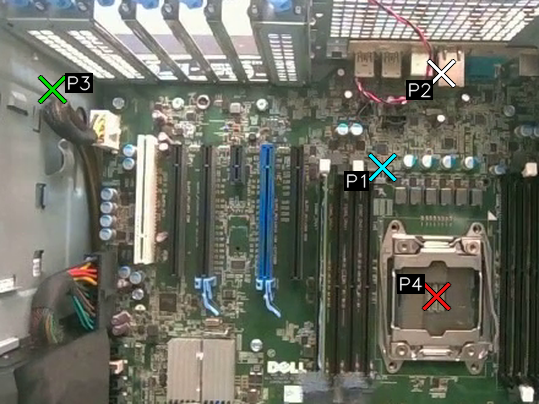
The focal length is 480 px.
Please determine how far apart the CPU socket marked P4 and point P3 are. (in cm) approx. 27.6 cm
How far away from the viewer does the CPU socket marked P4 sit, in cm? approx. 31.8 cm
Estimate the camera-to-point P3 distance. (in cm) approx. 29.5 cm
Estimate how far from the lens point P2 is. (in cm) approx. 29.7 cm
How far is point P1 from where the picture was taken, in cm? approx. 32.8 cm
